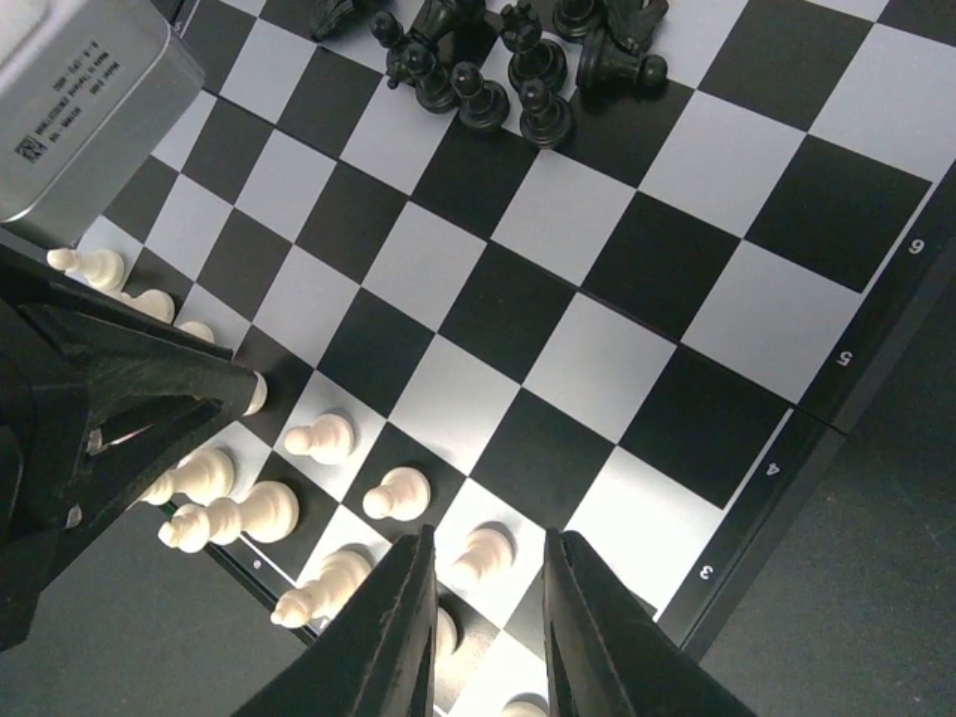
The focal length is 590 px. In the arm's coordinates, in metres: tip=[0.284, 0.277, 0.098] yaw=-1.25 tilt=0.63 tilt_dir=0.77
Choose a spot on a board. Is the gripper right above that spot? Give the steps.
Board: at (622, 336)
Spot straight below the gripper: (565, 505)
Gap right in the image ≈ 0.016 m
Gap up in the image ≈ 0.046 m
Image right, in the arm's axes = (cos(yaw), sin(yaw)) = (cos(-1.25), sin(-1.25)) = (0.315, -0.949)
Image up, in the arm's axes = (-sin(yaw), cos(yaw)) = (0.949, 0.315)
Move = gap right × image right + gap up × image up = 0.016 × (0.315, -0.949) + 0.046 × (0.949, 0.315) = (0.049, -0.001) m
Goal = tip + move = (0.284, 0.277) + (0.049, -0.001) = (0.333, 0.276) m
Length of the move = √(0.049² + (-0.001)²) = 0.049 m
Lined up (within 0.02 m)? 0.049 ≥ 0.02, so no
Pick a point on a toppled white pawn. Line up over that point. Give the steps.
Toppled white pawn: at (323, 596)
Spot straight below the gripper: (565, 505)
Gap right in the image ≈ -0.064 m
Gap up in the image ≈ -0.026 m
Image right, in the arm's axes = (cos(yaw), sin(yaw)) = (cos(-1.25), sin(-1.25)) = (0.315, -0.949)
Image up, in the arm's axes = (-sin(yaw), cos(yaw)) = (0.949, 0.315)
Move = gap right × image right + gap up × image up = -0.064 × (0.315, -0.949) + (-0.026) × (0.949, 0.315) = (-0.045, 0.053) m
Goal = tip + move = (0.284, 0.277) + (-0.045, 0.053) = (0.239, 0.330) m
Length of the move = √((-0.045)² + 0.053²) = 0.070 m
Lined up to begin with (within 0.02 m)? 0.070 ≥ 0.02, so no
